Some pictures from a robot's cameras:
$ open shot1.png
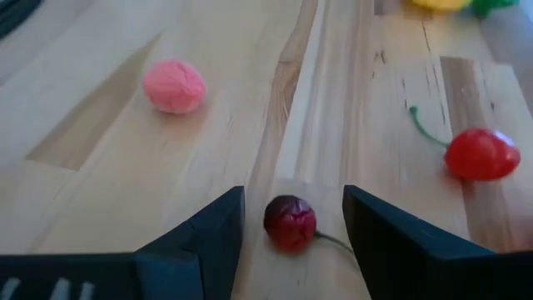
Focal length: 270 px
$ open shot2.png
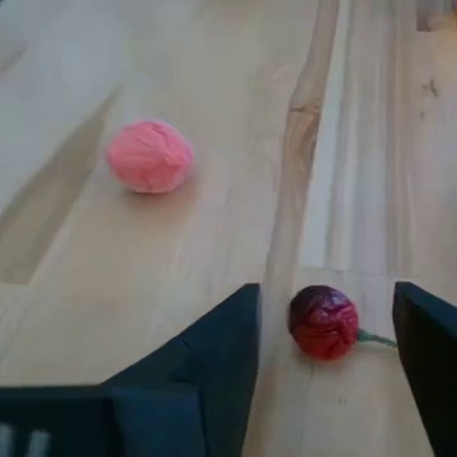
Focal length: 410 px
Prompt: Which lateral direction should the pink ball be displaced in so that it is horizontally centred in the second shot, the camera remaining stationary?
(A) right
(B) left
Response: A

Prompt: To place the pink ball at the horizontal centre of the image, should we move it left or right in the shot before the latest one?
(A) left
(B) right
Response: B

